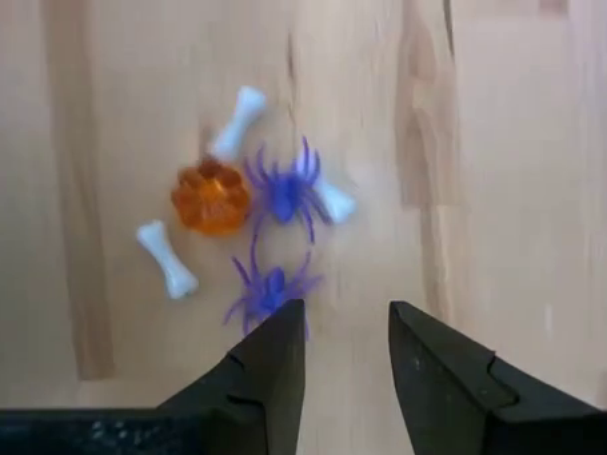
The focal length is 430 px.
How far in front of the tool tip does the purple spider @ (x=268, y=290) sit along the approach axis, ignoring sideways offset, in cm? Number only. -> 3.1
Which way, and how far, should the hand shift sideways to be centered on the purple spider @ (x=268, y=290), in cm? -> left 2.3
